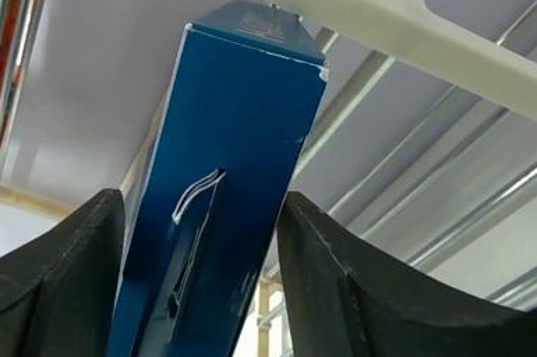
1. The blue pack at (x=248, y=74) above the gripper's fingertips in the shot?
yes
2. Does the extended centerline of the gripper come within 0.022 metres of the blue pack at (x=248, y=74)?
no
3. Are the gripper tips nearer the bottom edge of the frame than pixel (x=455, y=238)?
no
